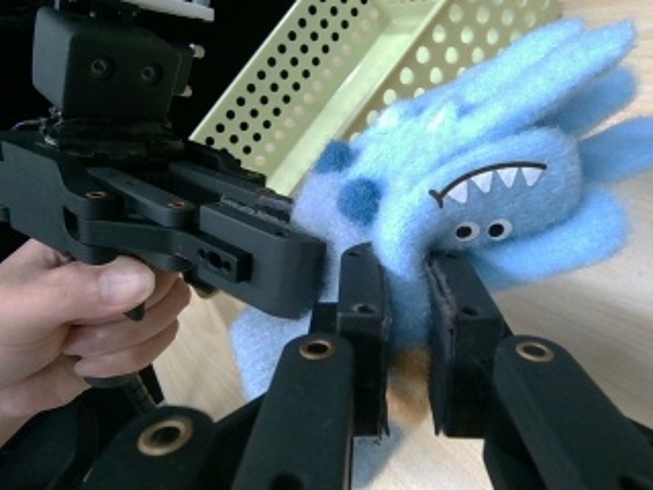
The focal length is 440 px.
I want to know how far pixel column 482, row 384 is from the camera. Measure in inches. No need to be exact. 3 in.
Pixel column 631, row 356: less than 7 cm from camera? No.
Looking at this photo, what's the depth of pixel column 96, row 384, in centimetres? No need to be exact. 21 cm.
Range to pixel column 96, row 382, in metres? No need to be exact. 0.21 m.
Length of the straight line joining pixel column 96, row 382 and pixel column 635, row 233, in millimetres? 252 mm.
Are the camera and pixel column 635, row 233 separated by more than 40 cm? No.
